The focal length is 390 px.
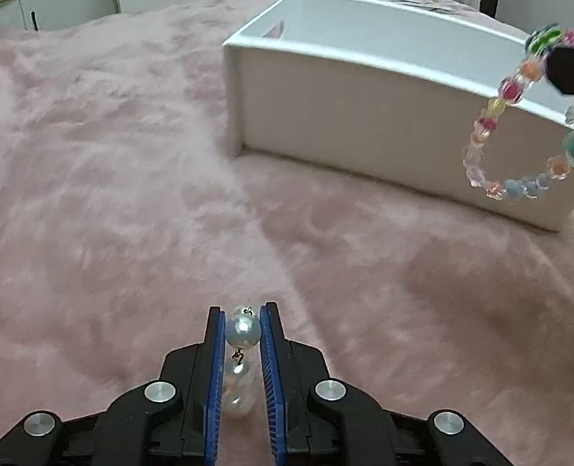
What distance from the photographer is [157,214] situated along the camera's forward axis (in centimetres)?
22.7

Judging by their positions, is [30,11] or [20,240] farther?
[30,11]

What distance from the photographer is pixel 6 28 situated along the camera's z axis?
18.15 inches

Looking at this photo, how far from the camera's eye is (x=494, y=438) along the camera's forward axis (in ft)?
0.51

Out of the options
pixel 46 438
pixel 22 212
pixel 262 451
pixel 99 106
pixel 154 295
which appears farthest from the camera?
pixel 99 106

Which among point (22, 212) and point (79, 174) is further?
point (79, 174)

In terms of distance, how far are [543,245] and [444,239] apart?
0.299ft

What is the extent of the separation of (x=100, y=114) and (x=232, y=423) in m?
0.28

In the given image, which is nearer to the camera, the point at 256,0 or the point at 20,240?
the point at 20,240

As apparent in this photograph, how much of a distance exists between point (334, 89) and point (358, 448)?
22.4 cm

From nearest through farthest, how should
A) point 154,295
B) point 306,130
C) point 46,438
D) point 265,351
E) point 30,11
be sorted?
point 46,438, point 265,351, point 154,295, point 306,130, point 30,11

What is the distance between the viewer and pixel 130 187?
0.24 meters

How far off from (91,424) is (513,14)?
2159 millimetres

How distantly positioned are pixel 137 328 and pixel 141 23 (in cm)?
56.6

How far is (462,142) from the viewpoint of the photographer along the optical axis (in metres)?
0.24

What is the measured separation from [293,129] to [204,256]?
125 millimetres

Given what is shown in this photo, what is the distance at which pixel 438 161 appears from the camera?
260mm

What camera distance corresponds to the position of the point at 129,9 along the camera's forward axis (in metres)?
0.99

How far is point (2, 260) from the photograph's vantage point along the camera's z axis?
7.30 inches

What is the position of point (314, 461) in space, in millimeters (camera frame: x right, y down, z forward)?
(7, 46, 69)

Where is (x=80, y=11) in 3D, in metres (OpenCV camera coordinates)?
(-0.757, -0.849, 1.137)

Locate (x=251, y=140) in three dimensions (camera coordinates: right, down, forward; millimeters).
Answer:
(-28, -73, 303)

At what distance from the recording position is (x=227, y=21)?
518mm
